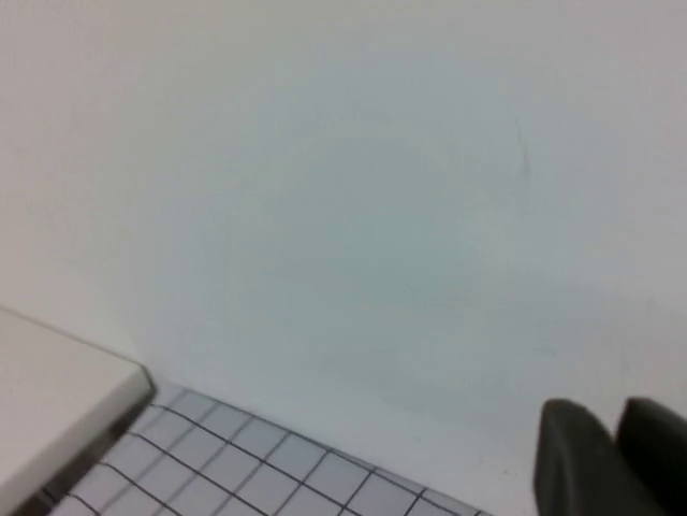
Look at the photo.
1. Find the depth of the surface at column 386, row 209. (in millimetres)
348 millimetres
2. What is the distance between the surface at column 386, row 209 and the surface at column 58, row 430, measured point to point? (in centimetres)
45.6 centimetres
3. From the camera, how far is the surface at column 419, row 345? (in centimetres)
40.2 centimetres
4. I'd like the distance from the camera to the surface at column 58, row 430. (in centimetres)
63.7 centimetres
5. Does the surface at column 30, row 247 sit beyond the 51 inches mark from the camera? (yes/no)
no
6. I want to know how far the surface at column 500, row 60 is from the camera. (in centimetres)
27.1 centimetres
